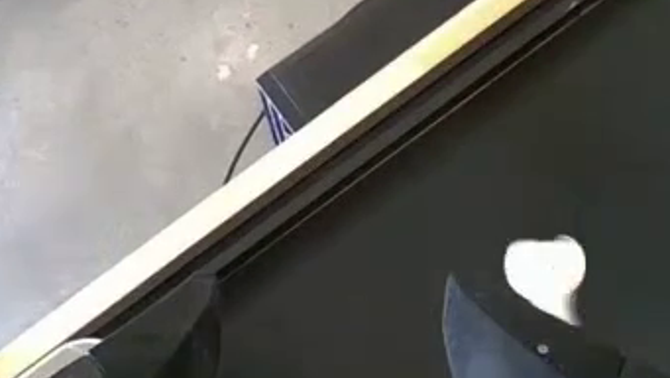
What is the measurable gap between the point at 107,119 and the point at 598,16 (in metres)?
1.115

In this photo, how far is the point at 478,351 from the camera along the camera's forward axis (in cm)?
9.2

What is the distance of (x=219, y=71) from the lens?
128.7cm

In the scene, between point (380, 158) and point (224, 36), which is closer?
point (380, 158)

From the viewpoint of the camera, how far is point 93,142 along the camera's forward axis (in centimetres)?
127.2

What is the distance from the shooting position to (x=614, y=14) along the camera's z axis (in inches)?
13.90

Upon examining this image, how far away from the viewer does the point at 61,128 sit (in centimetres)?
128.9

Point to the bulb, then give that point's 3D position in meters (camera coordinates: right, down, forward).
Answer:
(547, 272), at (0.102, 0.040, 0.318)

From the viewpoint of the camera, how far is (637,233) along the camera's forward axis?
12.76 inches

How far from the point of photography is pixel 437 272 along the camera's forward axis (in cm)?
32.8

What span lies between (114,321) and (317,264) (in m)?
0.111

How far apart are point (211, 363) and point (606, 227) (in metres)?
0.278

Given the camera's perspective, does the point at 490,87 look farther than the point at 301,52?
No

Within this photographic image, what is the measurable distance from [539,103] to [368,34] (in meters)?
0.434

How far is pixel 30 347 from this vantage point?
0.329 meters

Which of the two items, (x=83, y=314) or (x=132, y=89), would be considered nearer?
(x=83, y=314)

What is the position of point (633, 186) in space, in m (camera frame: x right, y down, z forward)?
(0.147, -0.002, 0.330)

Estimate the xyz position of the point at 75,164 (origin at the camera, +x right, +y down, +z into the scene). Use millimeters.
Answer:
(-534, -51, 1264)
